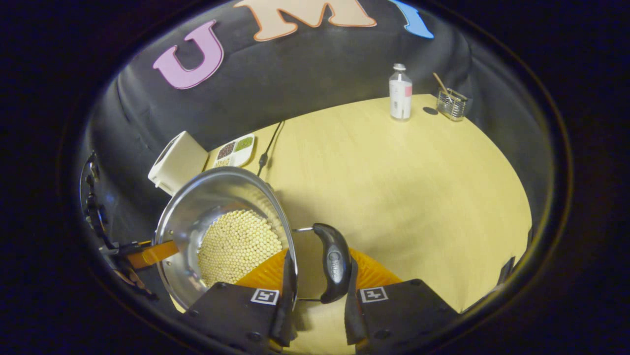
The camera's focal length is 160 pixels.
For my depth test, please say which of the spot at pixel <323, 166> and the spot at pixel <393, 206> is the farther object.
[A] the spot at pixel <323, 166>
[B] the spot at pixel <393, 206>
A
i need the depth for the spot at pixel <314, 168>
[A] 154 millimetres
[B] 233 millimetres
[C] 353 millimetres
C
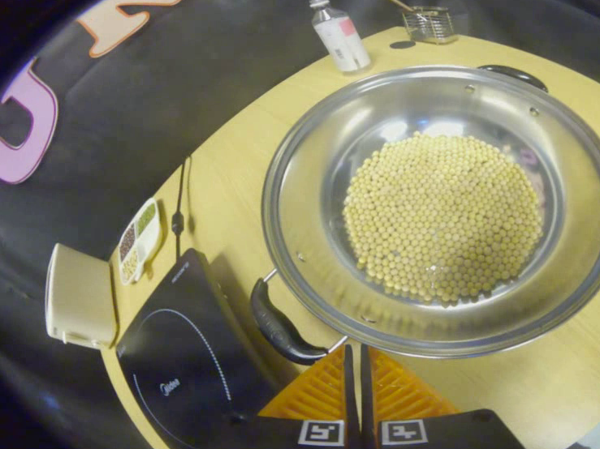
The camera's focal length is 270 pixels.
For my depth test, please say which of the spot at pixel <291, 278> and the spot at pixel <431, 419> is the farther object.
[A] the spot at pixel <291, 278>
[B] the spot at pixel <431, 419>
A
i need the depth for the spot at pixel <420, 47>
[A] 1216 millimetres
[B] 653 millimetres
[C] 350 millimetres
C
